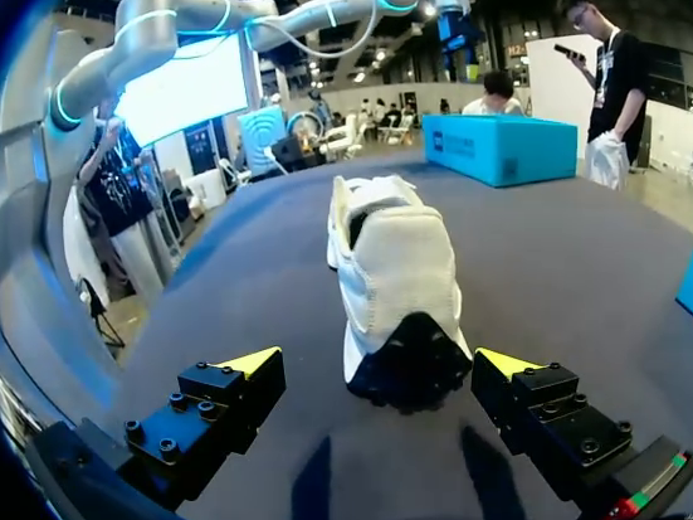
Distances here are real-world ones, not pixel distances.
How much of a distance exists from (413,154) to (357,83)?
670.5 cm

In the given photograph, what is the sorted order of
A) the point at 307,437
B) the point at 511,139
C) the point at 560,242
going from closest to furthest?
the point at 307,437, the point at 560,242, the point at 511,139

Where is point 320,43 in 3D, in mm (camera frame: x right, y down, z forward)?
(-883, -5480, 5075)

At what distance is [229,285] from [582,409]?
14.62 inches

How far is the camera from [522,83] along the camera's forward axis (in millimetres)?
3965

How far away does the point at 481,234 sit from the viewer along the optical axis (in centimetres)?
32.2

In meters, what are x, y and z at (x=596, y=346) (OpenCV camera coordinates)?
(0.200, 0.074, 0.134)

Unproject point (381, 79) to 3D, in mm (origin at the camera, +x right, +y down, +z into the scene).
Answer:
(819, -4954, 6031)

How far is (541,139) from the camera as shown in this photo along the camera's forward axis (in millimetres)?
412

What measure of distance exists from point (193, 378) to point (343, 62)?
25.134ft

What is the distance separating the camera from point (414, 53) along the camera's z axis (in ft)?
17.66

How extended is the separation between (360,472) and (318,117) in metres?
3.48

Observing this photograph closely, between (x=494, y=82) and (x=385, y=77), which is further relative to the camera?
(x=385, y=77)

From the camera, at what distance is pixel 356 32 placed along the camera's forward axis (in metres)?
4.97

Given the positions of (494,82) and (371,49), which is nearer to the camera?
(494,82)

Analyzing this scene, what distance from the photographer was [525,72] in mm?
3720

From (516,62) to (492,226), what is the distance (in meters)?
6.64

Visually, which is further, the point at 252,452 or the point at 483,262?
the point at 483,262

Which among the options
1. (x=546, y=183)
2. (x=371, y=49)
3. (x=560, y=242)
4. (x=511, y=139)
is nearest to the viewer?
(x=560, y=242)

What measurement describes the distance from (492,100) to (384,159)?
43.21 inches

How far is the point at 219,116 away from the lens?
1.52 metres

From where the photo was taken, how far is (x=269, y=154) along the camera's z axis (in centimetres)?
265.0

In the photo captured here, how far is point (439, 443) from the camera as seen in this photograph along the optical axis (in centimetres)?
12.5
